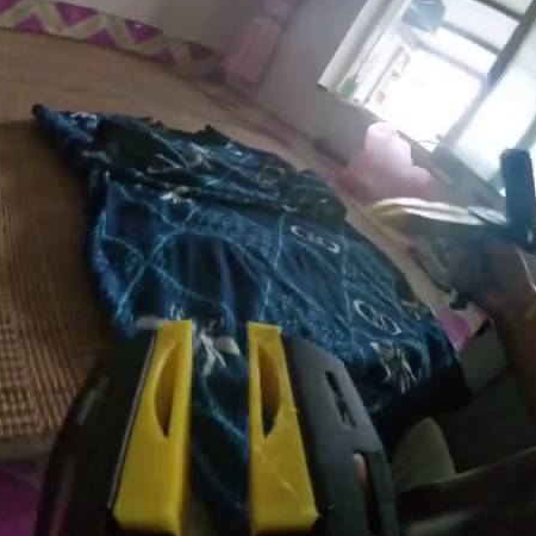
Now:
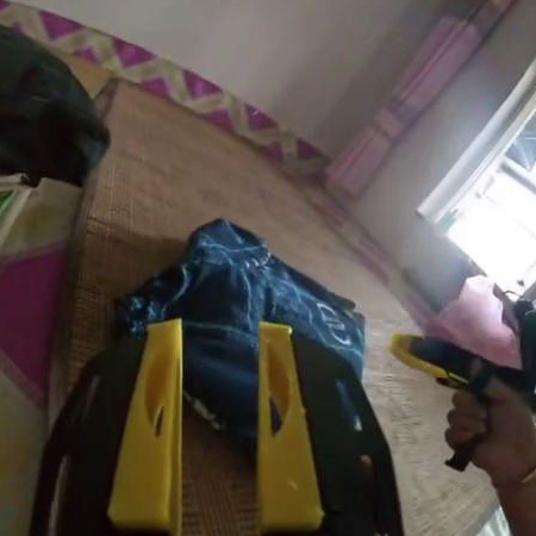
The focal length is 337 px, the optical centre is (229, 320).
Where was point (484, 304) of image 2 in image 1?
[390, 147]
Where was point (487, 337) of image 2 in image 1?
[401, 178]
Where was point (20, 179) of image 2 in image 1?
out of view
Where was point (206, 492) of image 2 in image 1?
[12, 263]
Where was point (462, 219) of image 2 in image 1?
[364, 83]
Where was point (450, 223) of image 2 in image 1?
[353, 89]
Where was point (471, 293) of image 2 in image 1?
[374, 140]
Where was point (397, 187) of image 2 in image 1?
[294, 66]
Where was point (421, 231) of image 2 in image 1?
[326, 103]
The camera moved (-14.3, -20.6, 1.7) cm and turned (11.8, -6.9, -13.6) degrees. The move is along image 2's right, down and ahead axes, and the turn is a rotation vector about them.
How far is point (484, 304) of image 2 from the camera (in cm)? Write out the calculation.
In image 1: (390, 147)
Lens distortion: too large to triangulate
Depth ≈ 118.3 cm
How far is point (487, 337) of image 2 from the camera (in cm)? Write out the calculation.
In image 1: (401, 178)
Lens distortion: too large to triangulate
Depth ≈ 115.5 cm
